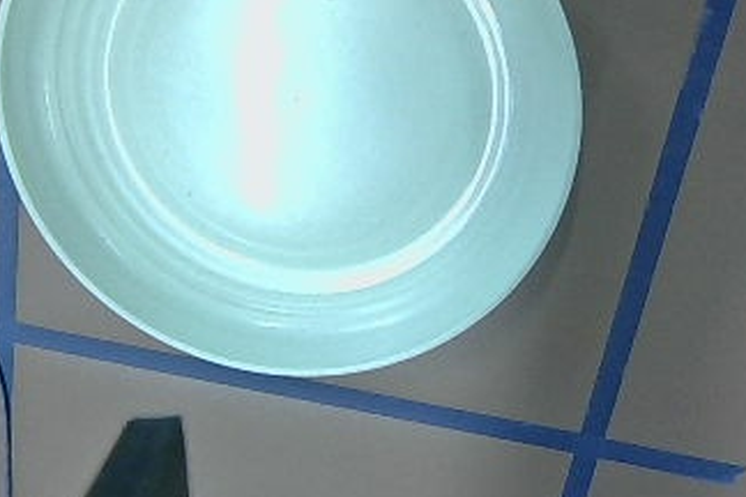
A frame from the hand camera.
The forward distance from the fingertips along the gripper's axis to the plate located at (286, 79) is 23 centimetres.
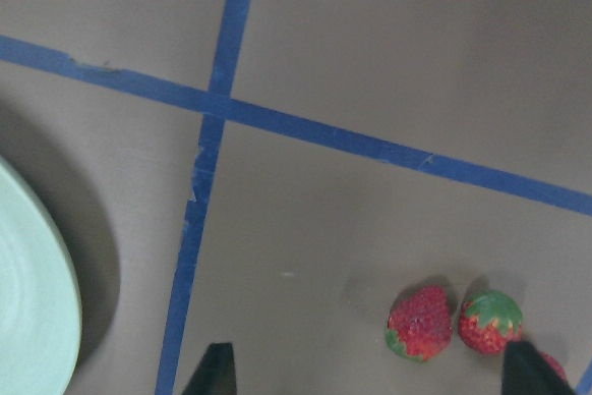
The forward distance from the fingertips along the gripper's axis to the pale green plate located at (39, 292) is 7 centimetres.
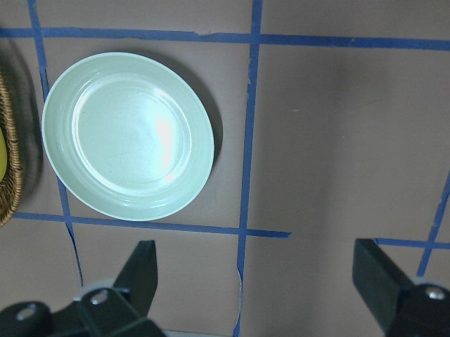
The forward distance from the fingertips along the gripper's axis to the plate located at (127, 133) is 24 centimetres.
